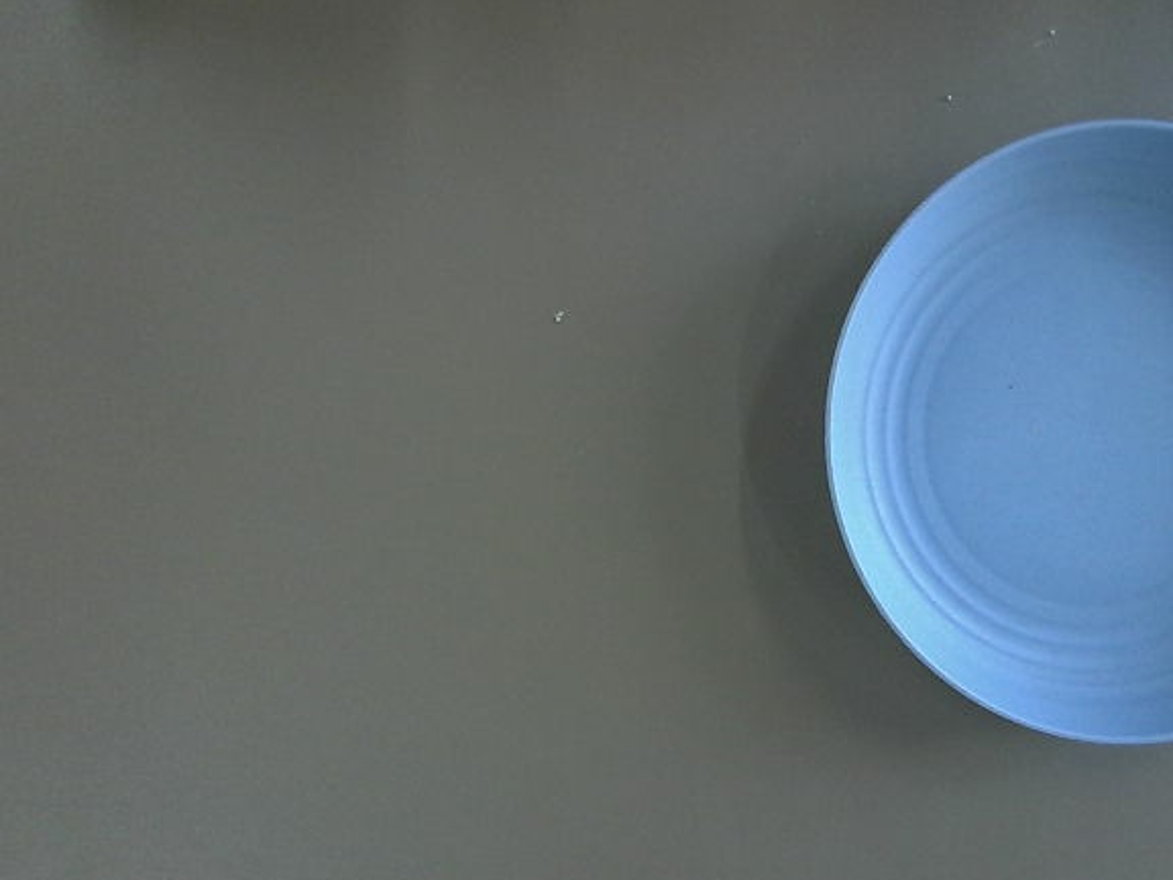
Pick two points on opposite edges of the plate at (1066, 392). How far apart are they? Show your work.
Physical size ≈ 21.9 cm
Opposite edges: (1065, 127), (1065, 734)
Size in the image = 734 − 127 = 607 px
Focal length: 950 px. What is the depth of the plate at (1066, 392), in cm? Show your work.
Depth = focal length × physical size / size in the image = 950 × 21.9 / 607 = 34.3 cm
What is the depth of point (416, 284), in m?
0.35
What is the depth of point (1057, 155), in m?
0.34
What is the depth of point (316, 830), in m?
0.35
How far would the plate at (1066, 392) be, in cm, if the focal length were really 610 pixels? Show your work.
Depth = focal length × physical size / size in the image = 610 × 21.9 / 607 = 22.0 cm
